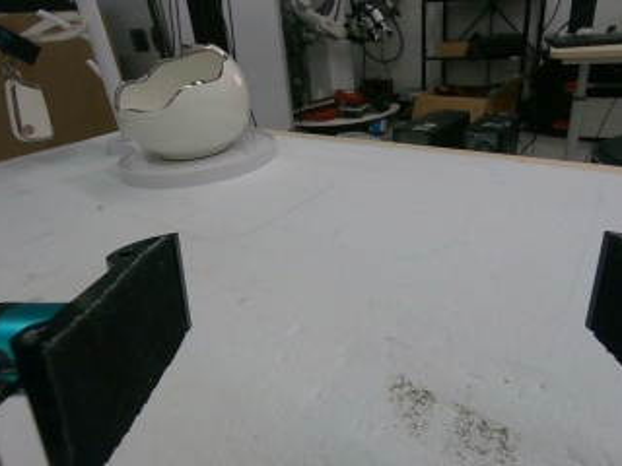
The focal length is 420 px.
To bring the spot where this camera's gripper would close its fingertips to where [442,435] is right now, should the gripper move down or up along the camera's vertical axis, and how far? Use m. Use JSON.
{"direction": "down", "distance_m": 0.064}

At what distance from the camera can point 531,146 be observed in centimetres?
229.6

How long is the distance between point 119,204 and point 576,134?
5.368ft

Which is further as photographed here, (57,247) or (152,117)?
(152,117)

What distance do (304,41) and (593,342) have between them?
3048 millimetres

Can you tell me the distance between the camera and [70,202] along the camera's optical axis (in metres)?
0.411

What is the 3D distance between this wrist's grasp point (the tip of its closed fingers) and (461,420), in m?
0.080

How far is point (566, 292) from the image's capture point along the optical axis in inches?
7.96

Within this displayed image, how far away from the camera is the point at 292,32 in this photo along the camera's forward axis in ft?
9.288

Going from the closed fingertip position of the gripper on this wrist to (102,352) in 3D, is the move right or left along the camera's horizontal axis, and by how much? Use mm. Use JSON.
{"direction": "left", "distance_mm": 50}

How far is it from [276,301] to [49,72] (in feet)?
5.509

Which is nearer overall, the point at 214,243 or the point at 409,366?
the point at 409,366

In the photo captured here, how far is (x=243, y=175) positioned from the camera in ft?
1.392

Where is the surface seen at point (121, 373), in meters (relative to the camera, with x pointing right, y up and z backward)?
(-0.032, -0.024, -0.074)

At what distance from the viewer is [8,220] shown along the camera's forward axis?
0.388 metres

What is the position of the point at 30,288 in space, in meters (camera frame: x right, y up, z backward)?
(-0.173, -0.034, -0.273)

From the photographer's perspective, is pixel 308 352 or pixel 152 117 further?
pixel 152 117

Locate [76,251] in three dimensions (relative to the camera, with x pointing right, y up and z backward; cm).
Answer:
(-16.7, -1.3, -31.4)

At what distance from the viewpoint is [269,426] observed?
0.158m

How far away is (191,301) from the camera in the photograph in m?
0.237

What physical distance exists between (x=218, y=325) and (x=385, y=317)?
84 mm

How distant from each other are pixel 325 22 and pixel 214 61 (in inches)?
99.65

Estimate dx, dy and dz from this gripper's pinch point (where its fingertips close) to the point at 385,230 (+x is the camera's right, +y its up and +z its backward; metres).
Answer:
(0.034, 0.008, -0.173)

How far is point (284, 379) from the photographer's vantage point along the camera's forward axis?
6.99 inches

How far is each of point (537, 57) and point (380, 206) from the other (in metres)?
2.716

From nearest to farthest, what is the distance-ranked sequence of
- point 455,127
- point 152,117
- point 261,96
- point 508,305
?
point 508,305, point 152,117, point 455,127, point 261,96

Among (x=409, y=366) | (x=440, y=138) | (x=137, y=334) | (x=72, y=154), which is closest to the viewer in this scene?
(x=137, y=334)
